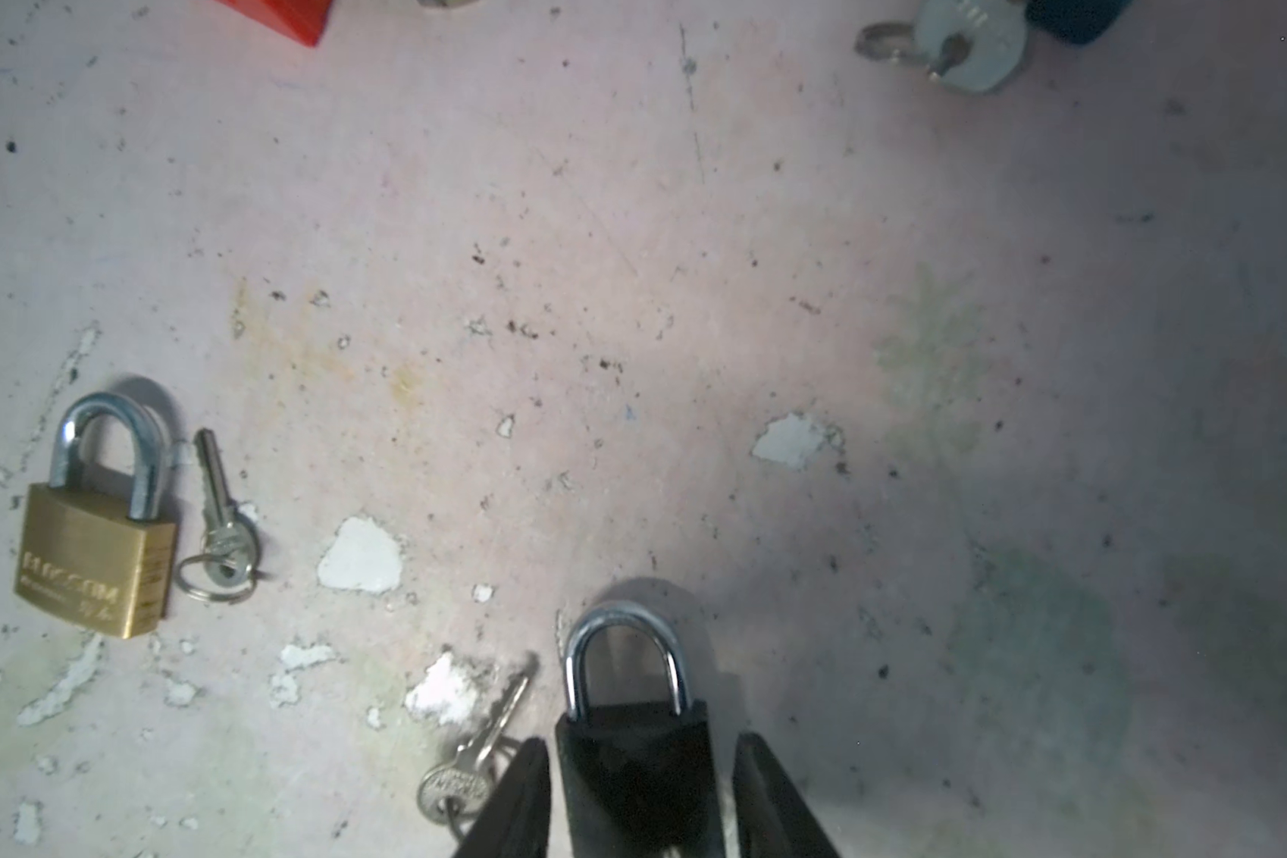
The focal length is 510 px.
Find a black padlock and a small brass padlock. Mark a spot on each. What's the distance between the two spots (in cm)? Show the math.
Black padlock: at (635, 757), depth ≈ 9.9 cm
Small brass padlock: at (95, 558), depth ≈ 12.1 cm
Difference across the image ≈ 13.2 cm
Depth difference = 12.1 - 9.9 = 2.2 cm
Total distance = √(difference across the image² + depth difference²) = √(13.2² + 2.2²) = 13.4 cm
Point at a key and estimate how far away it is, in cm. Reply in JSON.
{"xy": [453, 792], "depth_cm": 12.1}
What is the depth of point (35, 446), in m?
0.134
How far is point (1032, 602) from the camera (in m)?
0.100
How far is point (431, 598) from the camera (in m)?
0.119
